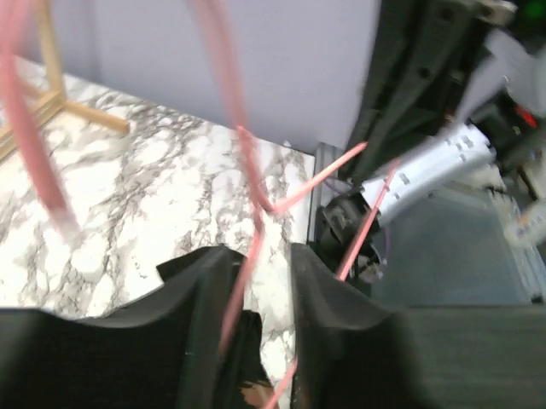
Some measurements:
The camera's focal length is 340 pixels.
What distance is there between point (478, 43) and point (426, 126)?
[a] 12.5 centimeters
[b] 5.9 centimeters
b

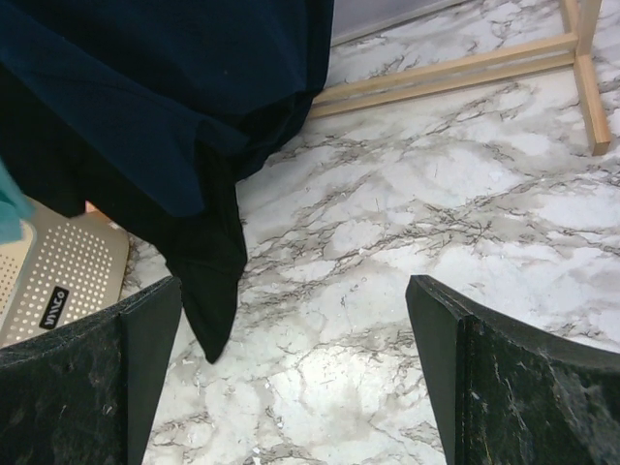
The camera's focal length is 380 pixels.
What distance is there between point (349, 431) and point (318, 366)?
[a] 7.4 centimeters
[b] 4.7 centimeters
a

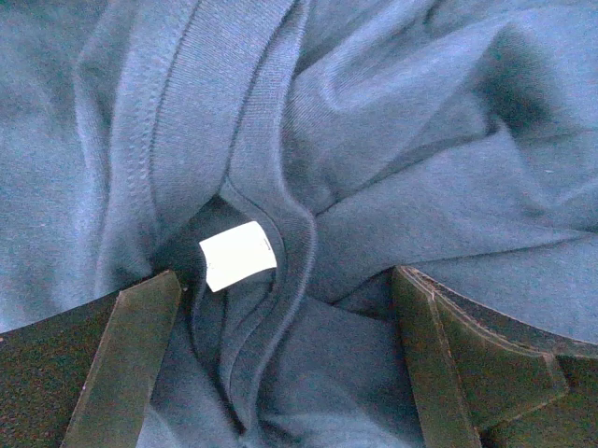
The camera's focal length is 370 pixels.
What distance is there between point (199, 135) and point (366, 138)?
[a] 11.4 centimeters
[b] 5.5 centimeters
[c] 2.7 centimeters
b

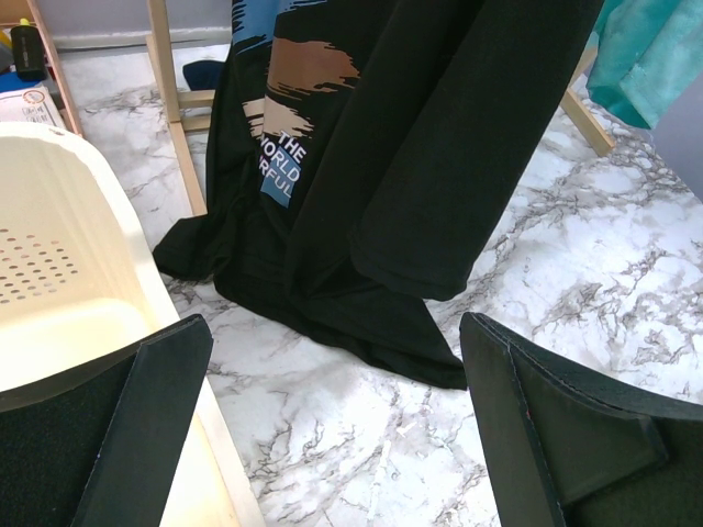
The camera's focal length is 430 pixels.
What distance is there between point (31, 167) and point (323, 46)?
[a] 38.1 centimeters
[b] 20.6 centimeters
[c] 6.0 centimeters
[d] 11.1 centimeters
b

